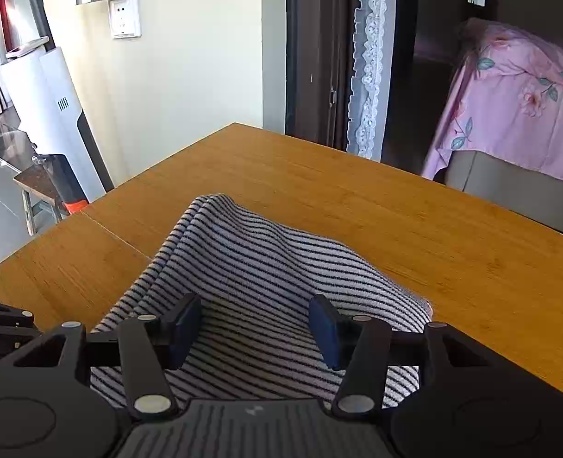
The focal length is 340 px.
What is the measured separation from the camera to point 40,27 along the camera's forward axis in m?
0.510

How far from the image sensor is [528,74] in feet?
2.582

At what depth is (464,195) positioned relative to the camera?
0.359m

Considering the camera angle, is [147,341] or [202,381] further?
[202,381]

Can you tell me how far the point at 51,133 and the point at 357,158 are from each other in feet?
2.057

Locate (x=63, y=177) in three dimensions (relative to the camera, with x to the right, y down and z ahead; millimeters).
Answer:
(-501, -117, 679)

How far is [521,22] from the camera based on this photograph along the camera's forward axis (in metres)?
1.983

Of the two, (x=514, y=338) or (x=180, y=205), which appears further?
(x=180, y=205)

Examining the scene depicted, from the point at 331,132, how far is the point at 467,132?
1.922 ft

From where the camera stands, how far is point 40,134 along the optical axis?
0.593 m

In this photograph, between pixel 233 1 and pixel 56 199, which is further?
pixel 56 199

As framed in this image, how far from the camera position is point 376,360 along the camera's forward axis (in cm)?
7.4

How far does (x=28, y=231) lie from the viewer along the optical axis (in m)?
1.113

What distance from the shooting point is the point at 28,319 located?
162 millimetres

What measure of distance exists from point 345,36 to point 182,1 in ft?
1.155

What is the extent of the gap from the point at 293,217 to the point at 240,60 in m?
0.371

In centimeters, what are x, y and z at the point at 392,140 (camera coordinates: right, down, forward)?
(57.9, -45.1, 168.1)

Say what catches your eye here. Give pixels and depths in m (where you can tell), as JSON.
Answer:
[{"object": "garment", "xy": [273, 259]}, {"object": "upright vacuum", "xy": [55, 106], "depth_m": 0.584}, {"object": "table", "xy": [481, 278], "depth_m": 0.263}]
